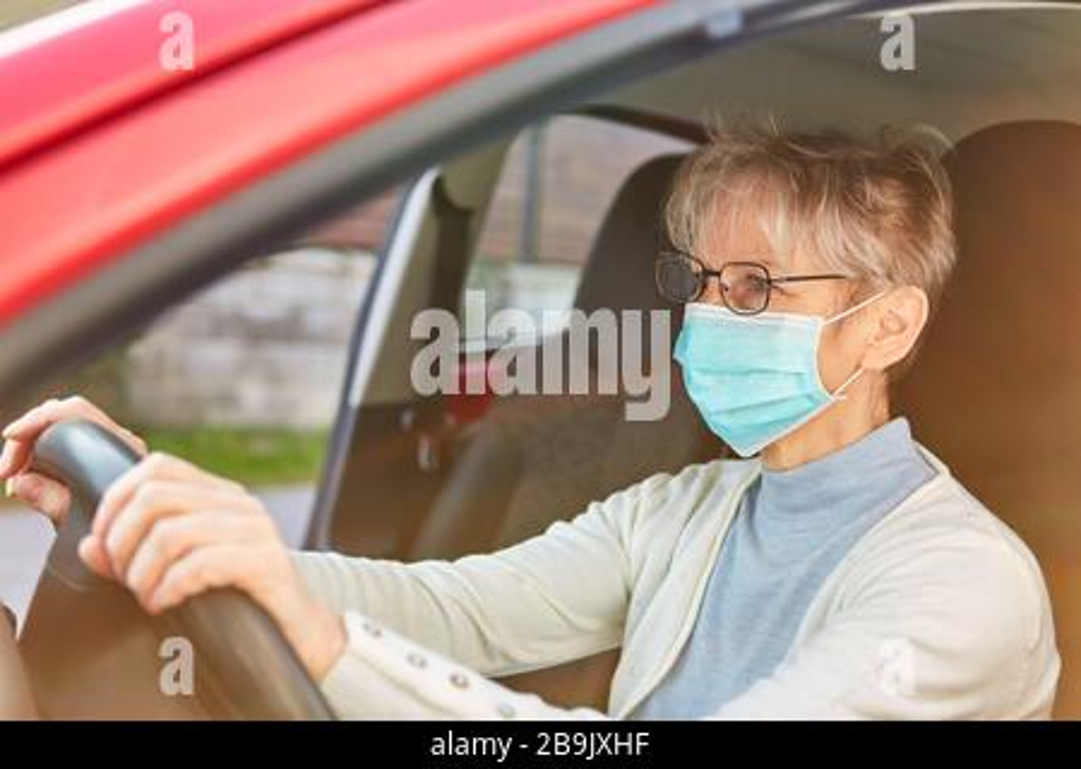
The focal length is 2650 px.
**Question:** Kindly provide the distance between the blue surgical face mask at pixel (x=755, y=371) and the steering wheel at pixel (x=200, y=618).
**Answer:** about 0.49 meters

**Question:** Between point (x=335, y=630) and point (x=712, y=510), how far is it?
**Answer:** about 0.43 meters

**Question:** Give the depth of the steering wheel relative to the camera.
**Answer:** about 1.59 meters

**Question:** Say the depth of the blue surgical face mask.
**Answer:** about 1.89 meters

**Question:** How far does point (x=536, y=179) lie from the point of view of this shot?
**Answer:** about 2.71 meters

